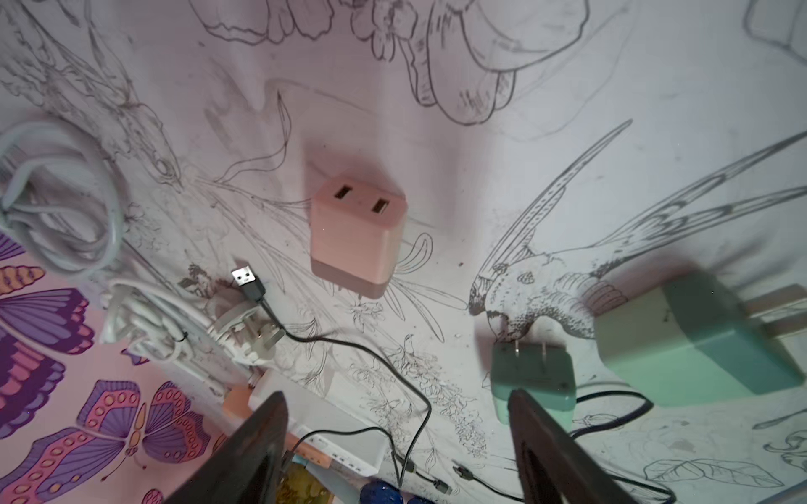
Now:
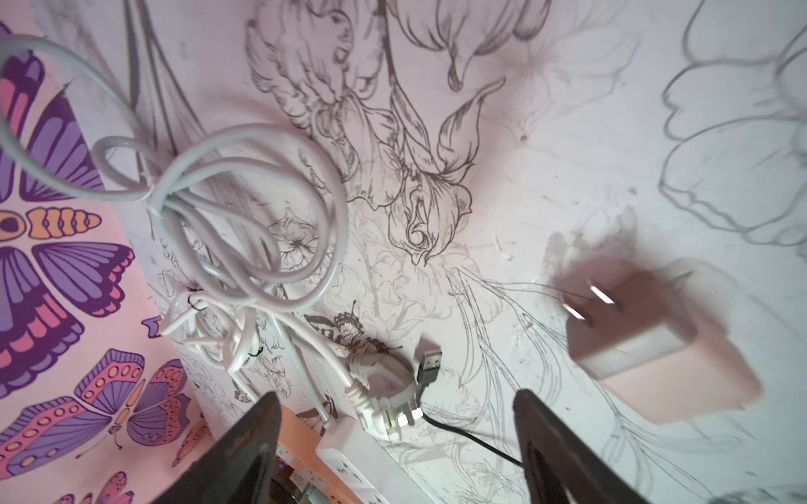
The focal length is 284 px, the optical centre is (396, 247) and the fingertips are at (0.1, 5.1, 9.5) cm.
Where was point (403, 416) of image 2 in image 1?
[256, 335]
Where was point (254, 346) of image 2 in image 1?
[173, 331]
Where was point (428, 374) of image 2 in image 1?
[248, 289]
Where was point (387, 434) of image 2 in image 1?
[246, 356]
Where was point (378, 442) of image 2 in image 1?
[298, 384]
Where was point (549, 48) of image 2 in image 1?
out of view
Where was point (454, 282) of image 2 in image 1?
[206, 194]
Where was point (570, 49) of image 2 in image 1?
out of view
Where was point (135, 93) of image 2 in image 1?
out of view
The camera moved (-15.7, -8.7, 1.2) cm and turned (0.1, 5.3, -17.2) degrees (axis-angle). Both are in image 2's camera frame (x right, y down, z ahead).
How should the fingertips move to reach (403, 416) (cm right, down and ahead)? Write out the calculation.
Match in image 1: (256, 335)
Lens distortion: small
Corrected for the turn = (256, 335) rotated by (-0.1, -5.3, 17.2) degrees = (200, 289)
Disparity in x = 200 - 403 = -203 px
Pixels from centre = 200 - 396 = -196 px
Depth = (focal length * move right - pixels from centre * move ahead) / disparity = (284 * (-15.7) - (-196) * 1.2) / (-203) = (-4458.8 - (-235.2)) / (-203) = -4223.6 / (-203) = 20.8 cm
Right of the camera ≈ 0.5 cm
Down from the camera ≈ 11.6 cm
Offset = (right, down, depth) - fingertips = (0.5, 11.6, 20.8) - (0.1, 5.1, 9.5) = (0.4, 6.5, 11.3) cm
Is that point where the fingertips would close? no
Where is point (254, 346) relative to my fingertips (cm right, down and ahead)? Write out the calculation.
Match in image 1: (173, 331)
Lens distortion: small
Corrected for the turn = (173, 331) rotated by (-0.1, -5.3, 17.2) degrees = (110, 259)
Disparity in x = 110 - 254 = -144 px
Pixels from centre = 110 - 396 = -286 px
Depth = (focal length * move right - pixels from centre * move ahead) / disparity = (284 * (-15.7) - (-286) * 1.2) / (-144) = (-4458.8 - (-343.2)) / (-144) = -4115.6 / (-144) = 28.6 cm
Right of the camera ≈ -14.3 cm
Down from the camera ≈ 9.3 cm
Offset = (right, down, depth) - fingertips = (-14.3, 9.3, 28.6) - (0.1, 5.1, 9.5) = (-14.4, 4.2, 19.1) cm
Is that point where the fingertips would close? no
